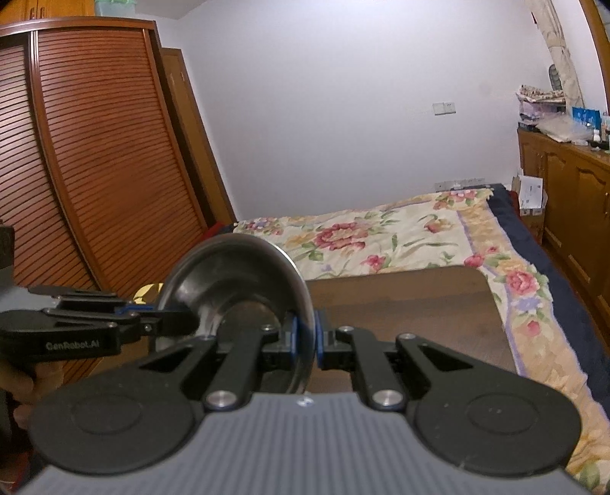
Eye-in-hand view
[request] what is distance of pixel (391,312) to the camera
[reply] 36.3 cm
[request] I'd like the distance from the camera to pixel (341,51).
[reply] 165.5 cm
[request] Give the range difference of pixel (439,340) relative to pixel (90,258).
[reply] -51.7 cm
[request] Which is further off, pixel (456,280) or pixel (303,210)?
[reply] Pixel (303,210)
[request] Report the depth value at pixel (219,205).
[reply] 234.2 cm
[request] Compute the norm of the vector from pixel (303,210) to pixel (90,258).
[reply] 179.1 cm
